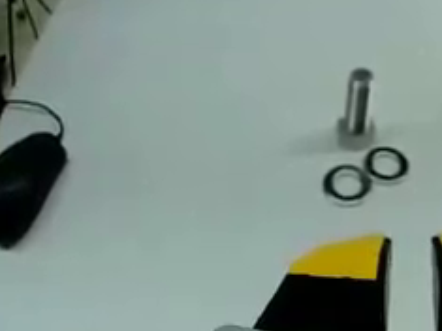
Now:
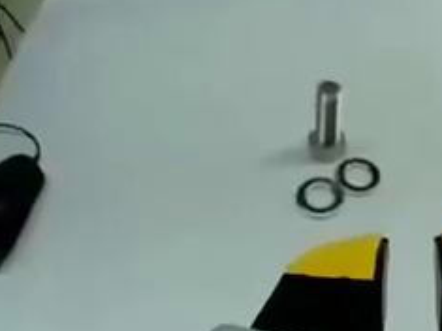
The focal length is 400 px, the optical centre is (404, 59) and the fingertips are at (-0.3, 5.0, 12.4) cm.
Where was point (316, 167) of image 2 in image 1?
[344, 155]
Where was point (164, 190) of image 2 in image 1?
[187, 175]
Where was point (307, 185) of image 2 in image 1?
[334, 172]
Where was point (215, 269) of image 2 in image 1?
[236, 256]
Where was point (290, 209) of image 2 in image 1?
[316, 197]
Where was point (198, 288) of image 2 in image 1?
[218, 275]
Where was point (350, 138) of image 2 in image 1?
[380, 126]
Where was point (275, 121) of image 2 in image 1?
[300, 110]
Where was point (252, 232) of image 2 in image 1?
[276, 219]
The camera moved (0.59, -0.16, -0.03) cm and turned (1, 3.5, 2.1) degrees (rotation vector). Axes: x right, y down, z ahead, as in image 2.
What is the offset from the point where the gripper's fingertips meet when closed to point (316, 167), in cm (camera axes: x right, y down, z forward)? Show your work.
In image 1: (344, 155)
Lens distortion: small
Corrected for the turn = (344, 155) rotated by (-1, -3.5, -2.1) degrees = (322, 166)
Shift in x = 322 − 316 = 6 px, too small to triangulate
Depth ≈ 30.5 cm
Right of the camera ≈ -7.0 cm
Down from the camera ≈ 8.6 cm
Offset = (right, down, depth) − fingertips = (-7.0, 8.6, 30.5) − (-0.3, 5.0, 12.4) = (-6.7, 3.6, 18.1) cm
Between the fingers? no
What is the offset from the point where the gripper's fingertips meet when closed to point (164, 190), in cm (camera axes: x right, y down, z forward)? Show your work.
In image 1: (187, 175)
Lens distortion: too large to triangulate
Depth ≈ 25.4 cm
Right of the camera ≈ -18.4 cm
Down from the camera ≈ 10.1 cm
Offset = (right, down, depth) − fingertips = (-18.4, 10.1, 25.4) − (-0.3, 5.0, 12.4) = (-18.1, 5.1, 13.0) cm
Between the fingers? no
